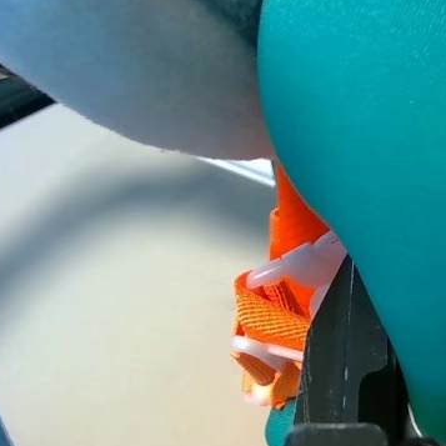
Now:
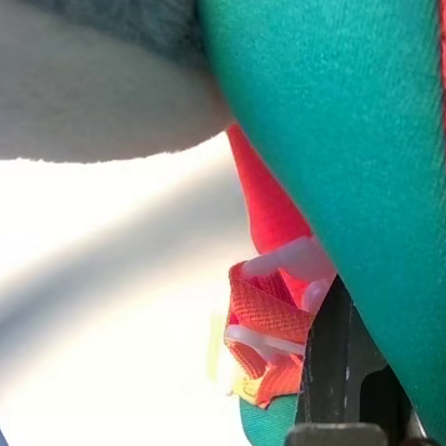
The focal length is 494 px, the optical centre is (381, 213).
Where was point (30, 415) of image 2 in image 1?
[50, 420]
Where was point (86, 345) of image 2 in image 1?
[104, 357]
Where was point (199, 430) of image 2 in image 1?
[208, 444]
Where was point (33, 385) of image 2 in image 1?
[53, 392]
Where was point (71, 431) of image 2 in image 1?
[89, 438]
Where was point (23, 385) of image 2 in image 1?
[44, 392]
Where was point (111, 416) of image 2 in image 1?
[127, 426]
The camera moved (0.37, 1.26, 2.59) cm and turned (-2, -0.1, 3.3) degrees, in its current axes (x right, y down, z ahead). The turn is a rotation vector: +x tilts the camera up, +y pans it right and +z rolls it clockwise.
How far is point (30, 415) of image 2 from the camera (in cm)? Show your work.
Match in image 1: (50, 420)
Lens distortion: too large to triangulate
Depth ~ 25.6 cm
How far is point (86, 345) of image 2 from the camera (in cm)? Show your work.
Match in image 1: (104, 357)
Lens distortion: small
Corrected for the turn = (104, 357) rotated by (2, 0.1, -3.3) degrees = (116, 354)
Parallax in x = 116 - 86 = 30 px
Pixels from centre = 116 - 381 = -265 px
Depth = (focal length * move right - pixels from centre * move ahead) / parallax = (494 * 0.37 - (-265) * 2.59) / 30 = (182.78 - (-686.35)) / 30 = 869.13 / 30 = 29.0 cm
